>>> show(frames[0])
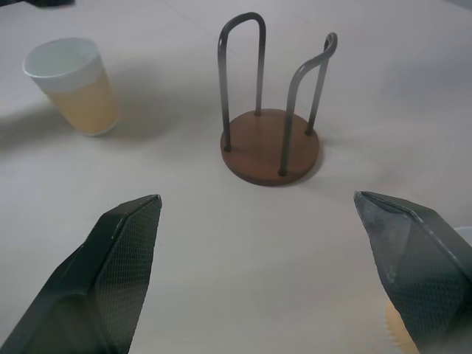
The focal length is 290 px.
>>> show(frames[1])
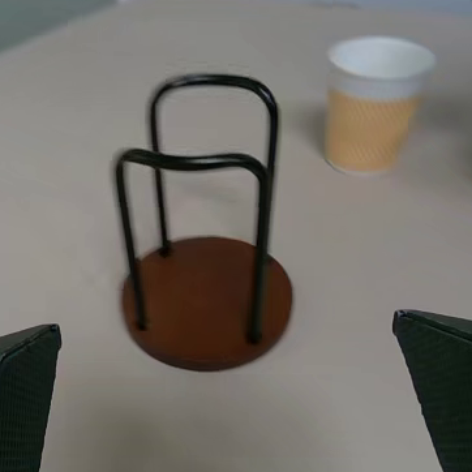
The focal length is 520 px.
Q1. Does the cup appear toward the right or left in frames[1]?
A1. right

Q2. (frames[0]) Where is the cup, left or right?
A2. left

